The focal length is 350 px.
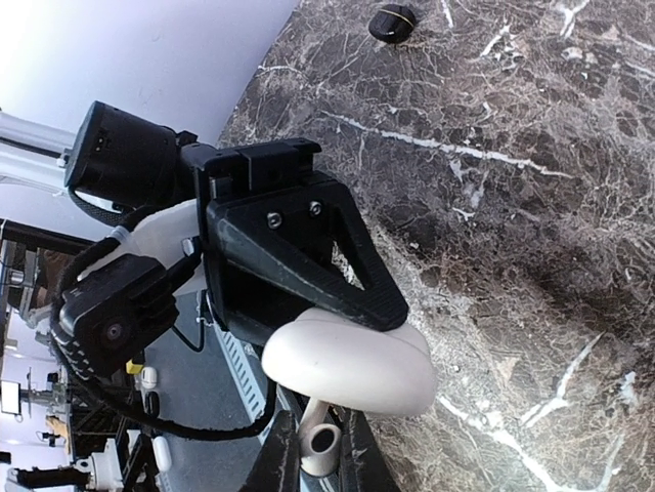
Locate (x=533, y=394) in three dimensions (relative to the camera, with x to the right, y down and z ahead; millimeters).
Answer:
(129, 88, 169)

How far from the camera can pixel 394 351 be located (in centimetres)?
9.2

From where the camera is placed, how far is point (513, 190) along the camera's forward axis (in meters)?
0.207

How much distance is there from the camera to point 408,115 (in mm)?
288

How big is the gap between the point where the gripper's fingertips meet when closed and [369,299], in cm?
4.7

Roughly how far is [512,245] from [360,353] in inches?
6.35

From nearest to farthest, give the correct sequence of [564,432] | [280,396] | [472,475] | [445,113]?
[564,432] → [472,475] → [445,113] → [280,396]

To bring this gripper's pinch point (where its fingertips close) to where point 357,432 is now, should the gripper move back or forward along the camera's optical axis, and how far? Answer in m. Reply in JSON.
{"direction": "back", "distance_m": 0.017}

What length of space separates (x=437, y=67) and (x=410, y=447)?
0.311 meters

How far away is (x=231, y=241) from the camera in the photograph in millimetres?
137

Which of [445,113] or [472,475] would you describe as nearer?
[472,475]

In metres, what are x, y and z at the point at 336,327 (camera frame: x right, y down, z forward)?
(0.005, 0.023, 0.100)

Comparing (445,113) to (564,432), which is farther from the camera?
(445,113)

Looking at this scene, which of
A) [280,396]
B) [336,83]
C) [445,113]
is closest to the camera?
[445,113]

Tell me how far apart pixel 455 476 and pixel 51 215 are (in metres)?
0.777

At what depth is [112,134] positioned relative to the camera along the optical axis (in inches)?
6.57

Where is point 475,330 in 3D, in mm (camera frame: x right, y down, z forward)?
(103, 55, 209)

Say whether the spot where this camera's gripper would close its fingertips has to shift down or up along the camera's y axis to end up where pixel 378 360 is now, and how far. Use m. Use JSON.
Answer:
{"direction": "up", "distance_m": 0.022}

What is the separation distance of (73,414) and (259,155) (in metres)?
3.406

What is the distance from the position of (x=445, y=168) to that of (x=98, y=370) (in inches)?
9.96

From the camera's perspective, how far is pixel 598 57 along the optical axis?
0.164 metres

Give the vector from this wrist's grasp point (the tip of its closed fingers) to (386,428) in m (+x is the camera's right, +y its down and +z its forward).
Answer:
(0.052, 0.086, 0.145)

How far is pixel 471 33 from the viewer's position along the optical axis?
9.80 inches

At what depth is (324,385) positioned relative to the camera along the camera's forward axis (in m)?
0.088

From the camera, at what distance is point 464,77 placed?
250 mm

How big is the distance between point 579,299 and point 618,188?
0.071 metres

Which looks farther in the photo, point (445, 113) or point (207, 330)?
point (207, 330)
